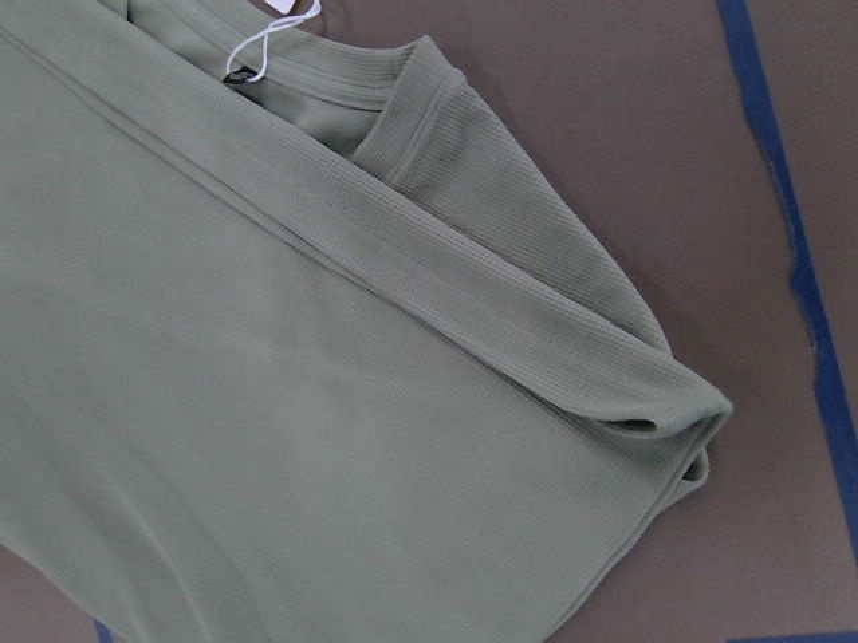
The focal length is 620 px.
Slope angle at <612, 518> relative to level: 1 degree
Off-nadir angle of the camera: 19 degrees
